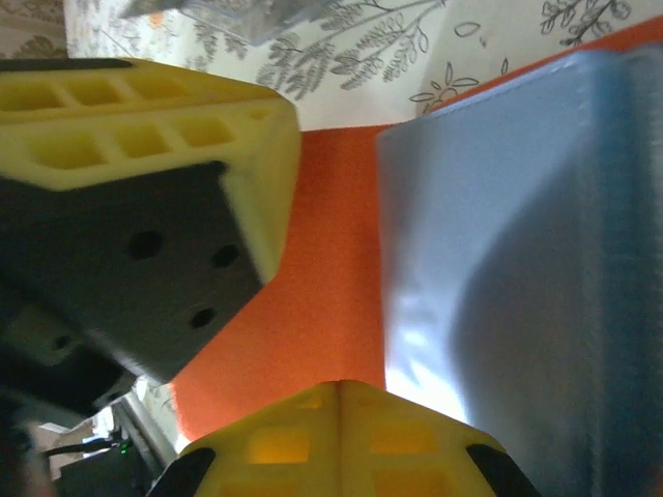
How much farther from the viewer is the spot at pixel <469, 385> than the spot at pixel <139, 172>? 2.3 cm
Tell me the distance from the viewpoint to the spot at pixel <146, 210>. 6.1 cm
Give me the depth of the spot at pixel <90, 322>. 6.7 cm
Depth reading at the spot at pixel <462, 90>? 9.6 cm
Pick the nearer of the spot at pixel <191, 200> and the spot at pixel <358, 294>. the spot at pixel <191, 200>
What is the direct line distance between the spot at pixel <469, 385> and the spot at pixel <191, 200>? 6.8 cm
